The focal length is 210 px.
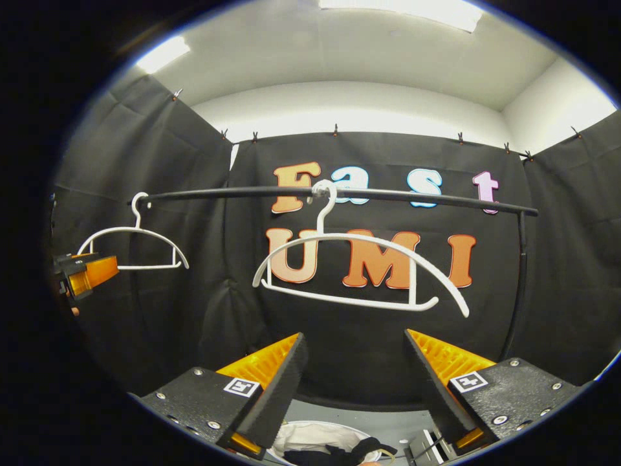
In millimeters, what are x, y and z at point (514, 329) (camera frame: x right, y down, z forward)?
(416, 239, 227)

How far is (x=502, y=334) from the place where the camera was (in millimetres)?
694

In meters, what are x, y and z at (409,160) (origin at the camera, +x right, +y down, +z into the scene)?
(0.580, -0.514, 1.091)

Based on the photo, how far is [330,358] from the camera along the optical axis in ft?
3.267

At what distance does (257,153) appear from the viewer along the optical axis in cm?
140.5

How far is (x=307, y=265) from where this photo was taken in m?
1.078

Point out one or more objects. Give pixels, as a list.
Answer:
- dark clothes (349, 451)
- hamper (317, 435)

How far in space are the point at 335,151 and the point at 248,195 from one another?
1059mm

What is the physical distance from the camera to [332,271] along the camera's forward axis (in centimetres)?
103.3

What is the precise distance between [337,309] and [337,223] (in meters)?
0.508

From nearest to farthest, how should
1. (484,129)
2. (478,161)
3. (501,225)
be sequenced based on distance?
(501,225), (478,161), (484,129)

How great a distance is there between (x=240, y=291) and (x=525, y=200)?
205.1 cm

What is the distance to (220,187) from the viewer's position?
129.6 cm

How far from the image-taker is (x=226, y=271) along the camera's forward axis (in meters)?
1.234

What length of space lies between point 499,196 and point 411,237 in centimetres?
74.0

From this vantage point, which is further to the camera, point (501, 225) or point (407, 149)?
point (407, 149)

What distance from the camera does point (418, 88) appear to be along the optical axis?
193.0 centimetres

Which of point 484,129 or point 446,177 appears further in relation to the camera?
point 484,129
